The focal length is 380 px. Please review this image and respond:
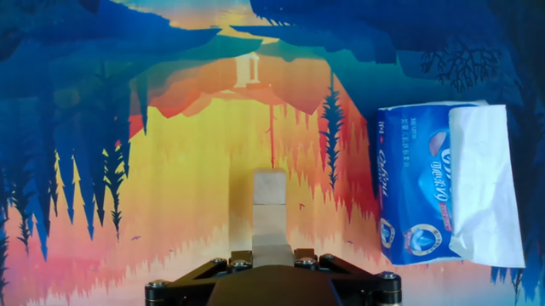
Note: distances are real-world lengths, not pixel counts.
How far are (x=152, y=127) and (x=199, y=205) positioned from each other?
0.276 feet

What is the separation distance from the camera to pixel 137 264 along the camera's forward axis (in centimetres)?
36.6

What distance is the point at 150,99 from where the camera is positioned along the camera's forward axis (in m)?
0.350

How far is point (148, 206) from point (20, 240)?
0.400 ft

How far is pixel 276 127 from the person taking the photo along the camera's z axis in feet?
1.182

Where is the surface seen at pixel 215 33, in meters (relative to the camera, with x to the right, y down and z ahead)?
(-0.055, -0.112, 0.346)

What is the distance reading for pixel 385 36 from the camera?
357mm

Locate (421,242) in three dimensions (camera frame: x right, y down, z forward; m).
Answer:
(0.123, 0.072, 0.328)

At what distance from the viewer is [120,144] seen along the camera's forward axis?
35.3 cm

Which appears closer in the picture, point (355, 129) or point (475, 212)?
point (475, 212)

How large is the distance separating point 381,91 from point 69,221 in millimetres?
315

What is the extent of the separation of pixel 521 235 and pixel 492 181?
10.2 cm

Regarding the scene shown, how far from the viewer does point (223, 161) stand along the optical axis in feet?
1.182

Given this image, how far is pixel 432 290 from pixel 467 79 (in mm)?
210

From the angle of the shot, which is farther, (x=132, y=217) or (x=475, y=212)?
(x=132, y=217)

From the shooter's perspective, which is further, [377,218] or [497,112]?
[377,218]

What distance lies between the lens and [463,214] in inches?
12.77

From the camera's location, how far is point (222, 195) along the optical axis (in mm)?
364

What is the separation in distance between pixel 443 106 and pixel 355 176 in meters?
0.100

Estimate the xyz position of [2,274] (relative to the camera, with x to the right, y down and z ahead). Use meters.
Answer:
(-0.256, 0.110, 0.359)

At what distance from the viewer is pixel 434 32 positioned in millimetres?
359
